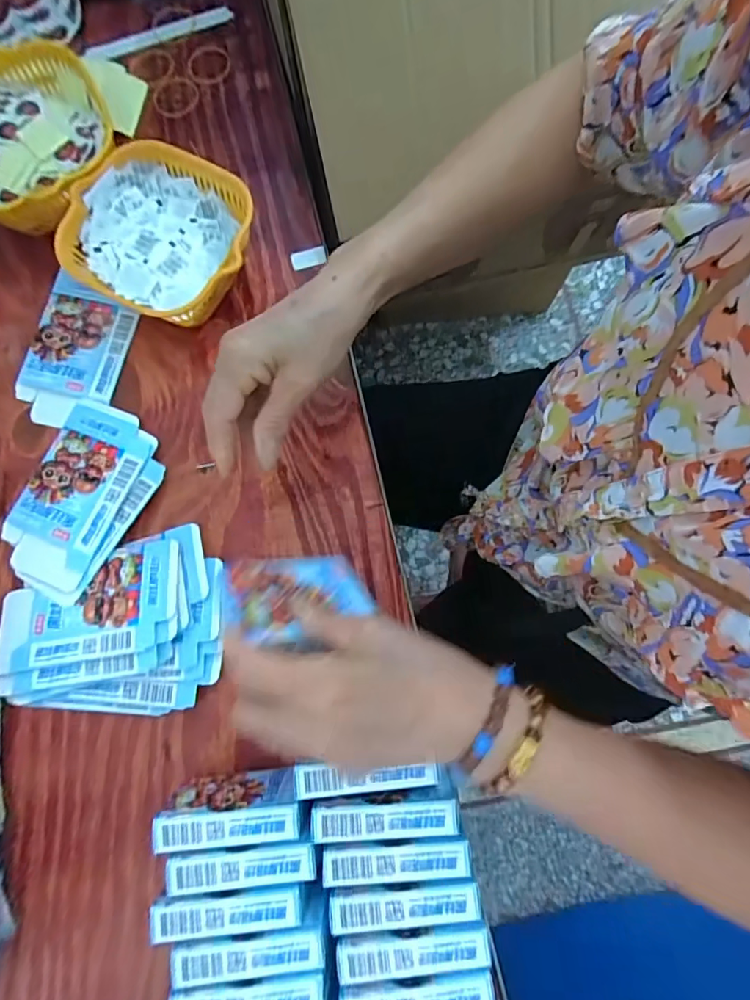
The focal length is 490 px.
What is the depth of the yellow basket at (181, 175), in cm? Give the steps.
Edges: (74, 188), (241, 268)
Physical span ~ 15.6 cm
Span in the image = sqrt((241 - 74)**2 + (268 - 188)**2) = 185 px
Distance = focal length * physical span / span in the image = 490 * 15.6 / 185 = 41.3 cm
